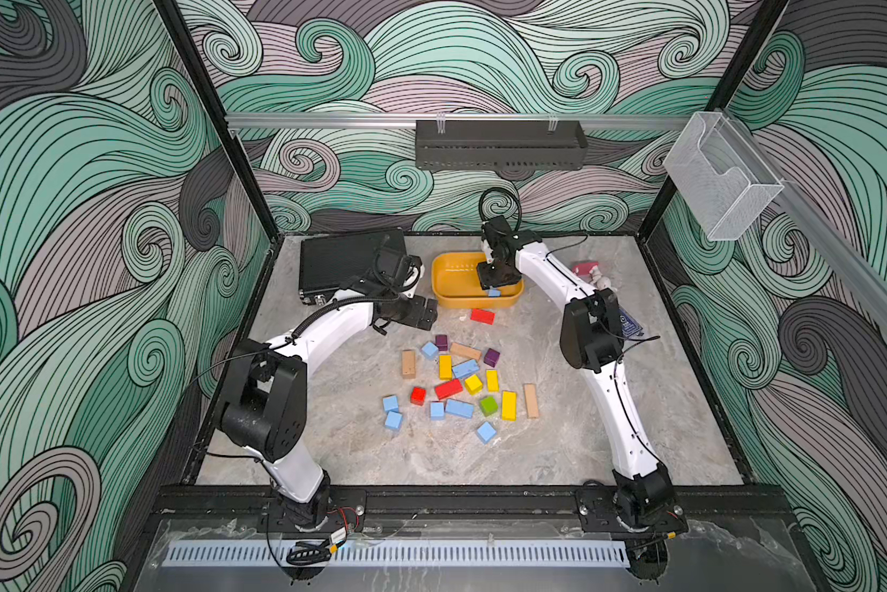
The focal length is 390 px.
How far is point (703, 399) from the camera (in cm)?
89.8
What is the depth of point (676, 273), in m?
1.123
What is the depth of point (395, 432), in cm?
84.8
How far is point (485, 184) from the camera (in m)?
1.148
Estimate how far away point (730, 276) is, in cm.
92.2
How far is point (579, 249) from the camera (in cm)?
120.2
